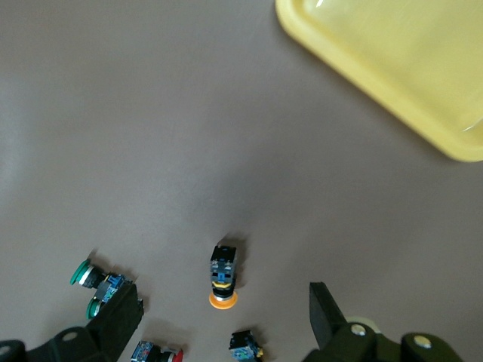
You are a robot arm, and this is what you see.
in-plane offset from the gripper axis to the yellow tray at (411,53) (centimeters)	right 17, then up 17
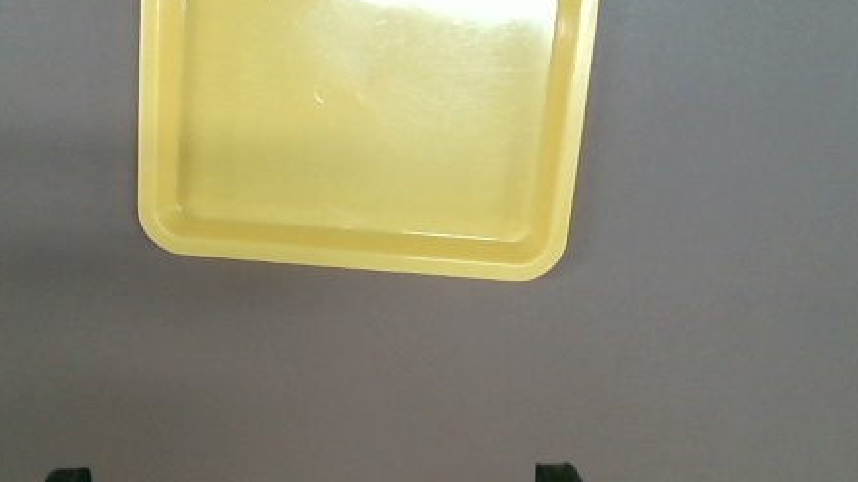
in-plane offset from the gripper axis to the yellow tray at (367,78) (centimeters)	right 2, then up 11
